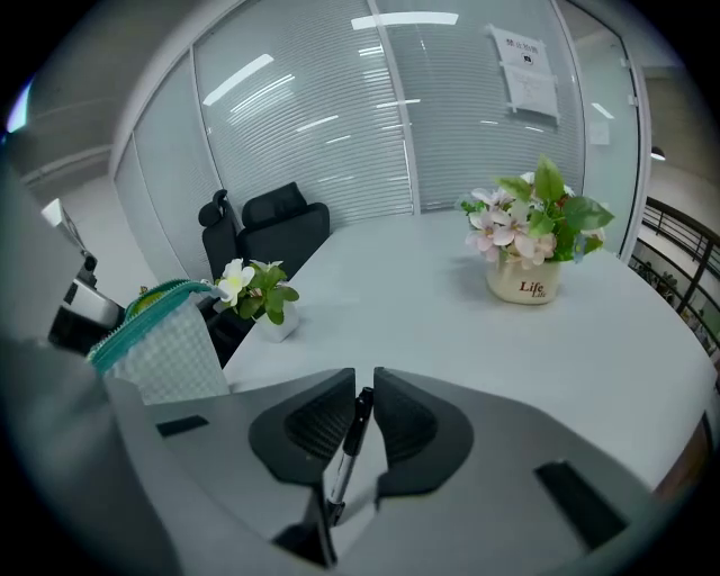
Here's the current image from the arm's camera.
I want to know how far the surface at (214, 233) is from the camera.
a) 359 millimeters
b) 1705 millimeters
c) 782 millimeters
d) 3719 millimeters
c)
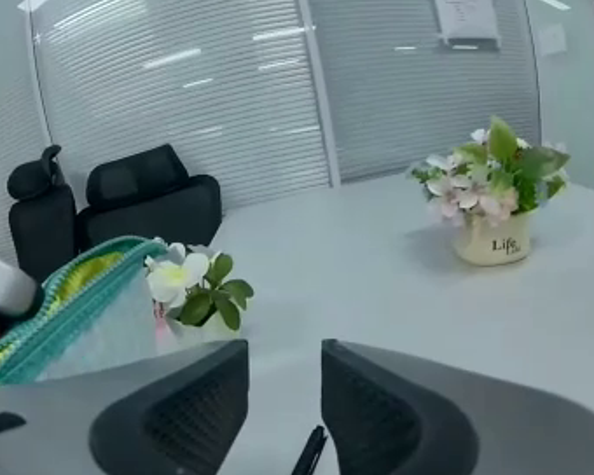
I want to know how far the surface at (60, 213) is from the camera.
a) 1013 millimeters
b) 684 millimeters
b)
